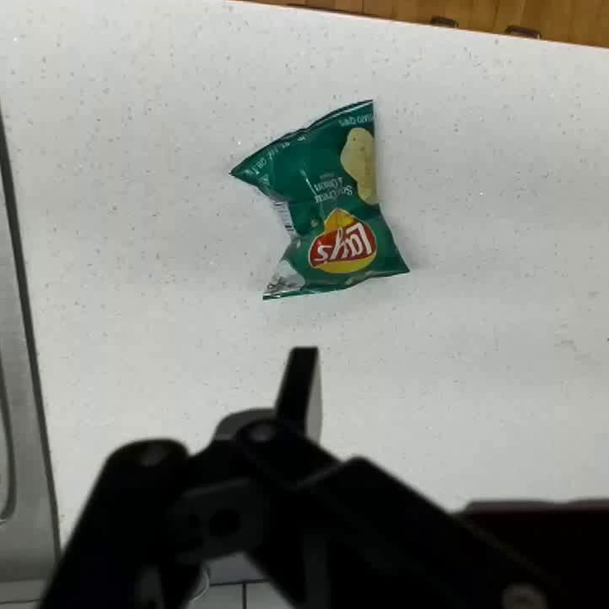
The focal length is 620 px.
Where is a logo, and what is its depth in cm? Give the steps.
Location: (343, 246)
Edge pixels: (330, 272), (360, 221)
Size in the image = sqrt((360 - 330)^2 + (272 - 221)^2) = 59 px
True size: about 4.8 cm
Depth = focal length * true size / size in the image = 620 * 4.8 / 59 = 50.4 cm
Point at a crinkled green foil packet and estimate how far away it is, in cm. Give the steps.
Location: (309, 170)
Edge pixels: (299, 129), (340, 289)
Size in the image = sqrt((340 - 299)^2 + (289 - 129)^2) = 165 px
True size: about 13.2 cm
Depth = focal length * true size / size in the image = 620 * 13.2 / 165 = 49.6 cm
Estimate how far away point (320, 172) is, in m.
0.473
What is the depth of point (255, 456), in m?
0.104
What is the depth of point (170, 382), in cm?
59.1
